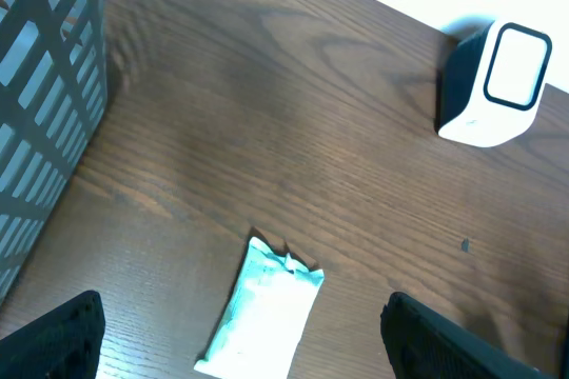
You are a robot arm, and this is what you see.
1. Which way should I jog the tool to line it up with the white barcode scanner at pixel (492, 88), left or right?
right
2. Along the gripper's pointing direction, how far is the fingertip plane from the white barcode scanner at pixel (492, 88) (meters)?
0.312
